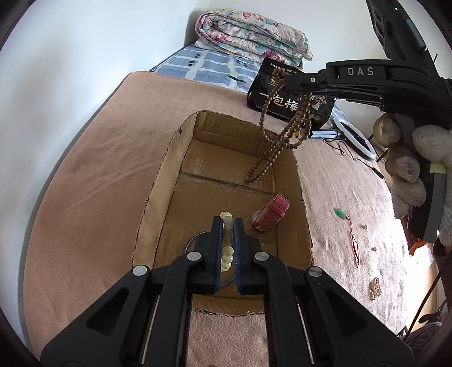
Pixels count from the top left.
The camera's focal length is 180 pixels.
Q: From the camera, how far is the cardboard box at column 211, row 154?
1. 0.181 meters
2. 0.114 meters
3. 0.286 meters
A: 3.
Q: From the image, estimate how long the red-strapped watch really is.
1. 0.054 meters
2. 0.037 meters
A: 1.
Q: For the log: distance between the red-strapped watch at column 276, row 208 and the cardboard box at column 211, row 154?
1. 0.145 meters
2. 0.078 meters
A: 1.
